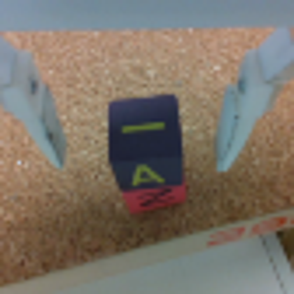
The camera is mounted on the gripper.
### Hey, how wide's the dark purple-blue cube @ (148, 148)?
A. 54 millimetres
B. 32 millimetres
B. 32 millimetres

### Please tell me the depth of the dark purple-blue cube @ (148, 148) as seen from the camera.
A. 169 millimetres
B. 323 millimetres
A. 169 millimetres

